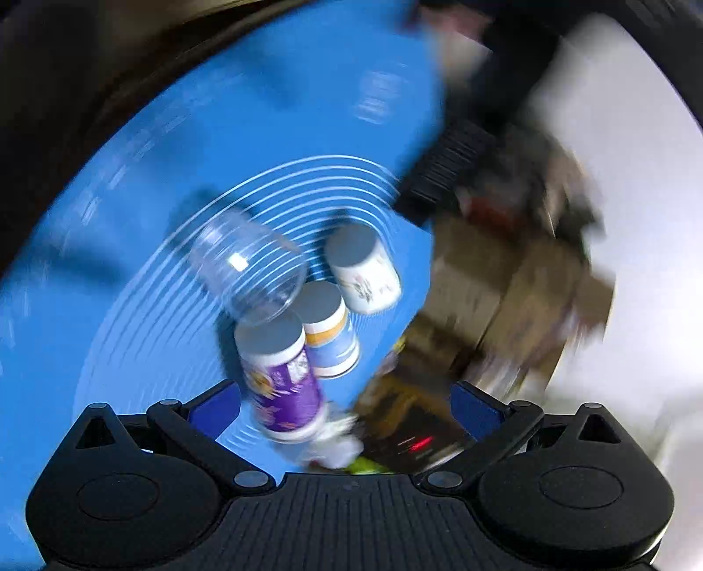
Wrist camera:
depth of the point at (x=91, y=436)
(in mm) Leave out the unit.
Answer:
64
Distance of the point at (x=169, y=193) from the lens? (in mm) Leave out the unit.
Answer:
154
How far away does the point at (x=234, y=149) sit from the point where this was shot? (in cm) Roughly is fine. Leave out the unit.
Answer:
17
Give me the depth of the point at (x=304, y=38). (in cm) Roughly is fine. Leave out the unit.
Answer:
15
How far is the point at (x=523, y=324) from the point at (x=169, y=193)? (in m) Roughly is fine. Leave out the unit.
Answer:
1.09
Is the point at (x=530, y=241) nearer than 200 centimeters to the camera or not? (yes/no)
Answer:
yes
